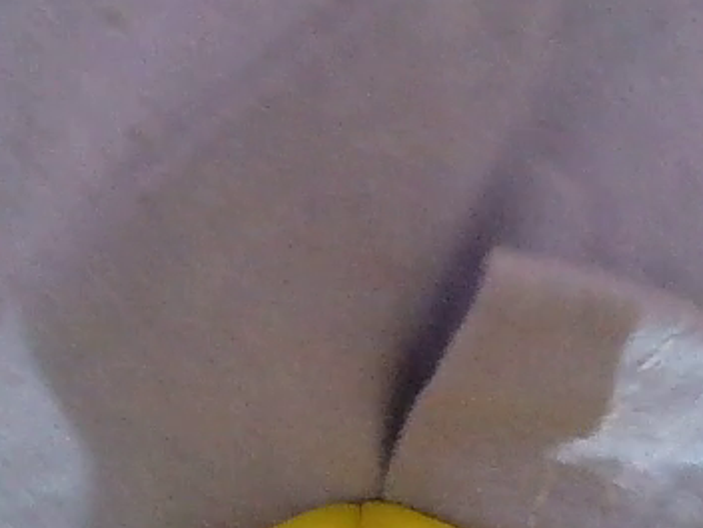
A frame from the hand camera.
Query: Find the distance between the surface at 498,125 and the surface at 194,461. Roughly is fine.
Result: 55 mm
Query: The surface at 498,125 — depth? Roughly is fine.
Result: 91 mm
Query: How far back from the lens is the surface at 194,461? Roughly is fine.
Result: 98 mm
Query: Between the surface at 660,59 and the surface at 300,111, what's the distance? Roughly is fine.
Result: 43 mm
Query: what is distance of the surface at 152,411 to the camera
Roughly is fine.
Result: 96 mm
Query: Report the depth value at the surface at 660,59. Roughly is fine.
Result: 91 mm
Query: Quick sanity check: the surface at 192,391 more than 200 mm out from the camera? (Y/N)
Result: N
